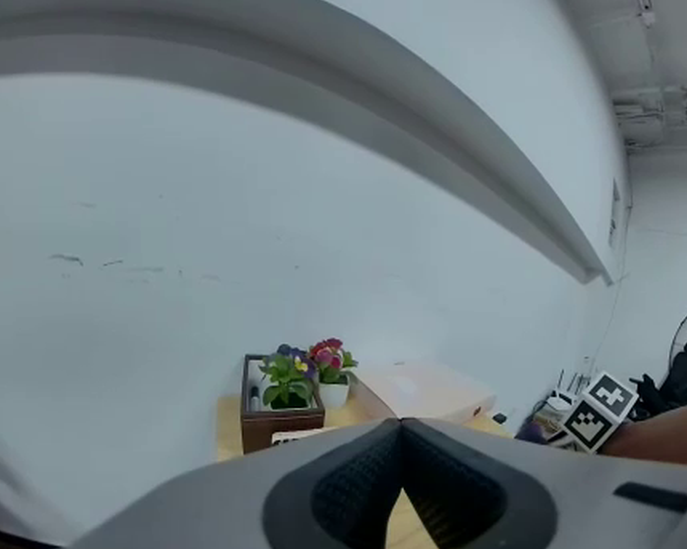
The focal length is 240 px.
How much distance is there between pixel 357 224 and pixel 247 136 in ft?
0.964

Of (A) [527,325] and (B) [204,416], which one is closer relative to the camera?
(B) [204,416]

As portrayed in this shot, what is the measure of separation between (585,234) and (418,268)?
3.387 feet

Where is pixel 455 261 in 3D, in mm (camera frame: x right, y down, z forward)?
(346, -46, 700)

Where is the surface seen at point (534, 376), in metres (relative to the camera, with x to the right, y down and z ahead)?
(1.180, 0.637, 1.130)

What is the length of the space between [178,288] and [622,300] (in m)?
3.078

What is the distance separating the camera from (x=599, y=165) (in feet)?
2.984

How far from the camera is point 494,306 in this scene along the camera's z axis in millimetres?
821

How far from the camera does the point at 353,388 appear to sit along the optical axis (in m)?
0.541

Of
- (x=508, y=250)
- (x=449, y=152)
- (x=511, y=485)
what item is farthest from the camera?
(x=508, y=250)

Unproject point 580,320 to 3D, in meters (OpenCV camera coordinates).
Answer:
(2.003, 0.353, 1.425)

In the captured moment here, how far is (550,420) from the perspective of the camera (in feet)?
3.474

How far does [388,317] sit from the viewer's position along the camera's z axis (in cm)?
62.4

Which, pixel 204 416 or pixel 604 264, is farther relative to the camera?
pixel 604 264

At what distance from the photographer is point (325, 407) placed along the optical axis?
482 mm

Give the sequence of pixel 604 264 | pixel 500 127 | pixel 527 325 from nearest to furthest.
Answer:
pixel 500 127, pixel 527 325, pixel 604 264

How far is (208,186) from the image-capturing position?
17.16 inches

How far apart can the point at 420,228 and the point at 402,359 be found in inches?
14.98

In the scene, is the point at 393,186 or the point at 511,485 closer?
the point at 511,485

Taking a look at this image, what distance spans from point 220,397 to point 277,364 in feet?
0.709

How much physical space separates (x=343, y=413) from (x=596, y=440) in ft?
1.499

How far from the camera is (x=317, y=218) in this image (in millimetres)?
525

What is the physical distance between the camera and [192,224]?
1.421 ft
